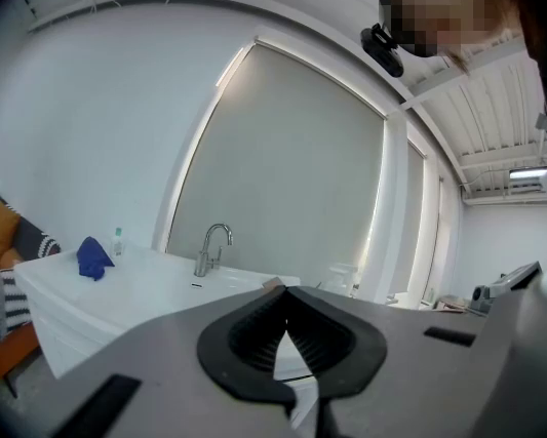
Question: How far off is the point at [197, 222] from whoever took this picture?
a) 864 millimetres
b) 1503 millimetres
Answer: a

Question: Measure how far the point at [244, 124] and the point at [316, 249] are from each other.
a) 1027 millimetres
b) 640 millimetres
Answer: a

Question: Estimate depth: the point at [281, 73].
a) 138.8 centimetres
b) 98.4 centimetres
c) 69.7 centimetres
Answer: b

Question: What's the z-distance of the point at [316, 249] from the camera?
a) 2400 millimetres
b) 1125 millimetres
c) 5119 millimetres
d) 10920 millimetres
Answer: b

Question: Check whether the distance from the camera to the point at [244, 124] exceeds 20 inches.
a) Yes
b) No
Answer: a

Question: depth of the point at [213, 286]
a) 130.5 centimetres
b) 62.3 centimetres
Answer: b

